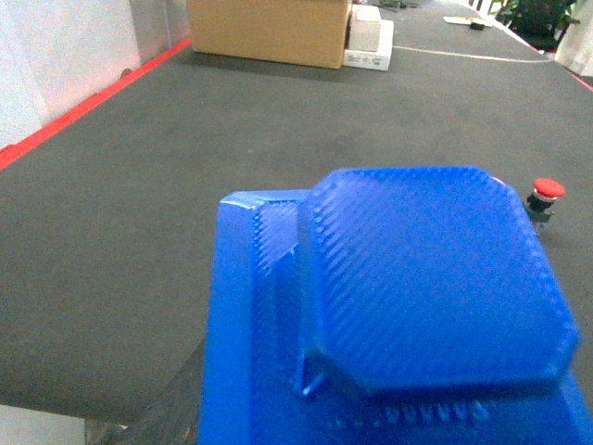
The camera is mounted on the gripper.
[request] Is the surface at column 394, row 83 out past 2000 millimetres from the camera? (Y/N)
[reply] N.
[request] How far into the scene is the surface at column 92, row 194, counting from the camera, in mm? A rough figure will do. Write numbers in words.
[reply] Five hundred sixty-five millimetres.
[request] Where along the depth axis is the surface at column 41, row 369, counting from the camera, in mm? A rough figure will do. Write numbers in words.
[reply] Three hundred fifty-four millimetres.
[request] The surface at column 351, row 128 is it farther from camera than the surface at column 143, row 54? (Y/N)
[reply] N.
